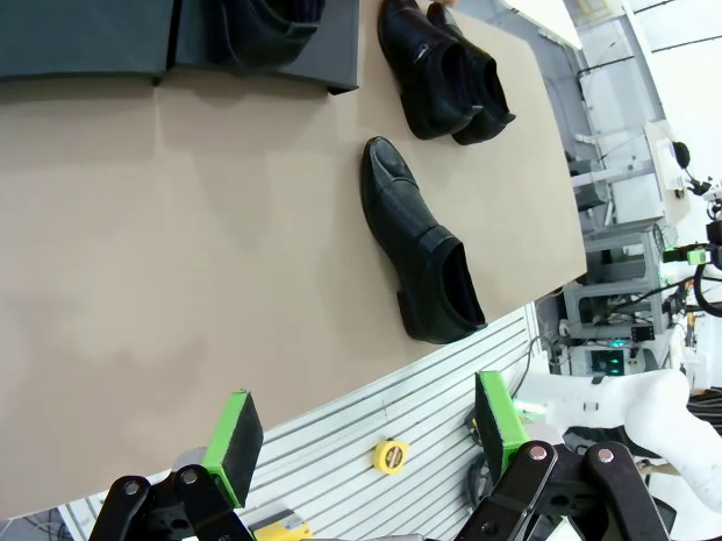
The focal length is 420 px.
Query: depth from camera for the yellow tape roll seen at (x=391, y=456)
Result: Its depth is about 669 mm.
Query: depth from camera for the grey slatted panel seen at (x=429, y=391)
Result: Its depth is about 764 mm.
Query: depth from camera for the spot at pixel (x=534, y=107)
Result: Its depth is about 864 mm.
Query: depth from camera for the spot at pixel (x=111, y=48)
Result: Its depth is about 284 mm.
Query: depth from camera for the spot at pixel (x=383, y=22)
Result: Its depth is about 573 mm.
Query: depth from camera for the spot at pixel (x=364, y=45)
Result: Its depth is about 558 mm.
